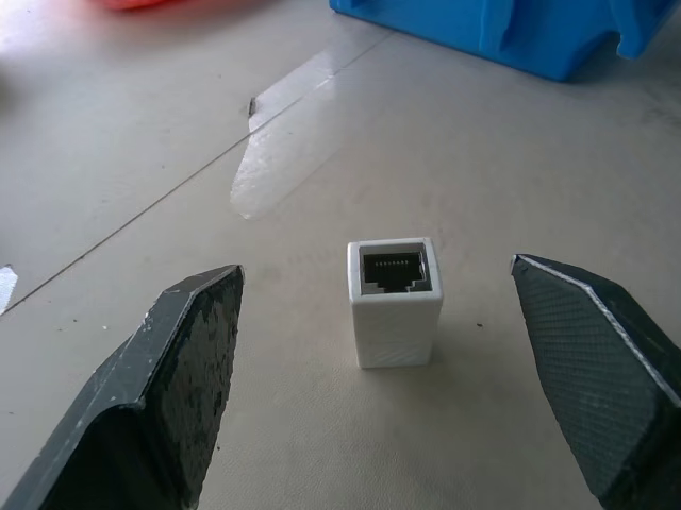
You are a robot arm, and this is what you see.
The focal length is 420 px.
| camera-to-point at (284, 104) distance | 21.2 centimeters |
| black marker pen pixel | Not in view |
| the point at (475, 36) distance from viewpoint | 21.4 centimeters |
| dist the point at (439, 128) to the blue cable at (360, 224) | Can't see any blue cable |
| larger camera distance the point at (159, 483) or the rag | Not in view |
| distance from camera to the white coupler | 9.7 centimeters |
